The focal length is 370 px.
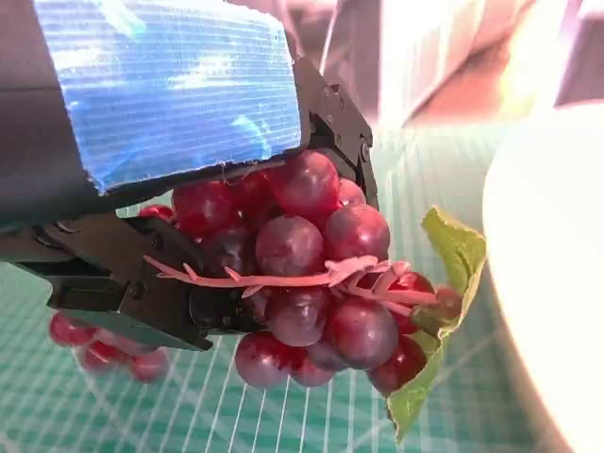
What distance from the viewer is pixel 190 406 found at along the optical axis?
0.554ft

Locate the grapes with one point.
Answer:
[312,274]

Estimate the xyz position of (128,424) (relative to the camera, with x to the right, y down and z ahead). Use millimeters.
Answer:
(-78, 89, 166)

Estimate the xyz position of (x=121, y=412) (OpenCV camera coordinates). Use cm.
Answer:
(-8.4, 8.6, 17.1)

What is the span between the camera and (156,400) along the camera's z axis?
0.567 feet

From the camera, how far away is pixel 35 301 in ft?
0.757

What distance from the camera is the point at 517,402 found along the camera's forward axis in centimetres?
15.3

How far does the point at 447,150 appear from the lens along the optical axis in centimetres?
30.6

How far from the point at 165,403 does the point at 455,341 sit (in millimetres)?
140

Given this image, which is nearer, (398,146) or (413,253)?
(413,253)

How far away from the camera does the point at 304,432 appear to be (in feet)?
0.505

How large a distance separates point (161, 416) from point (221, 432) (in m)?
0.030

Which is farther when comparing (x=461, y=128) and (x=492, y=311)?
(x=461, y=128)

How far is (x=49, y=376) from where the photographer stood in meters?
0.190

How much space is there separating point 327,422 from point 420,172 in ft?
0.650

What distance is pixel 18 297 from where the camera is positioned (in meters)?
0.235

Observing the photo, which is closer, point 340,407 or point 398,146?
point 340,407

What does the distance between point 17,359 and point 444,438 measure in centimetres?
21.9
